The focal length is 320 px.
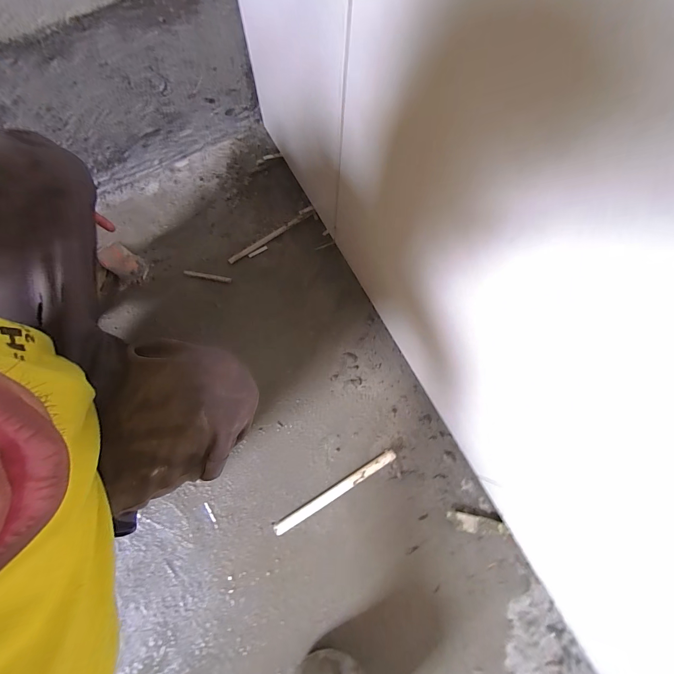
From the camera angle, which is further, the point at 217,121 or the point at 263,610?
the point at 217,121

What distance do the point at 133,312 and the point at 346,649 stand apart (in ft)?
2.578

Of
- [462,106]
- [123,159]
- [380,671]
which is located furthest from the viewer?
[123,159]

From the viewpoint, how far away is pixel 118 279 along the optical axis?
0.722 m

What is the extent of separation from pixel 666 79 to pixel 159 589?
0.897 meters

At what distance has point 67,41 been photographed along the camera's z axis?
0.503m

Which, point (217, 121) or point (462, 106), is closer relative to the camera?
point (462, 106)

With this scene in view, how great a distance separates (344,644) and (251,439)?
0.398 metres

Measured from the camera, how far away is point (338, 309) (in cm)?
73.1

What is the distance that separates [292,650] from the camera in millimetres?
580

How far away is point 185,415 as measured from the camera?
1.032 ft

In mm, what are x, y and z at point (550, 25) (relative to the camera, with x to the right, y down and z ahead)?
(135, -198, 202)

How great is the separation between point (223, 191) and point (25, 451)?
841 mm

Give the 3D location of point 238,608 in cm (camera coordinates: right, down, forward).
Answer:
(-18.4, 50.8, 59.5)

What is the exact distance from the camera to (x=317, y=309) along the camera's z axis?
28.84 inches

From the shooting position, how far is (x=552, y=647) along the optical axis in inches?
23.52

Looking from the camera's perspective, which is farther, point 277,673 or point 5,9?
point 277,673

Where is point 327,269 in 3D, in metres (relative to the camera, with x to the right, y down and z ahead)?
(-0.023, -0.158, 0.743)

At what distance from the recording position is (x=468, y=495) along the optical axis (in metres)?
0.659

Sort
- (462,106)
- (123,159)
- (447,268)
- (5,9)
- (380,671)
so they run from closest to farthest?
(462,106) → (447,268) → (5,9) → (380,671) → (123,159)

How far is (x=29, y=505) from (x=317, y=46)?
73.0 centimetres

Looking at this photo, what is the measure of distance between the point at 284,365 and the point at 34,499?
25.00 inches

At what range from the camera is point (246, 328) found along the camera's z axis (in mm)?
714
